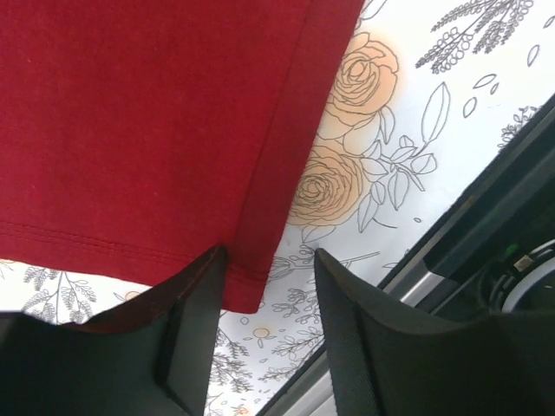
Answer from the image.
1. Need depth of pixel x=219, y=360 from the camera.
205 mm
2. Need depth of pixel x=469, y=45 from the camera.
102 mm
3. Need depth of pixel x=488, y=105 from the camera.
113 mm
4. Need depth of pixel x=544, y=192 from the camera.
133 mm
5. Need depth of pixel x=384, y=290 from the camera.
168 mm
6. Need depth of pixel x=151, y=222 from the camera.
140 mm
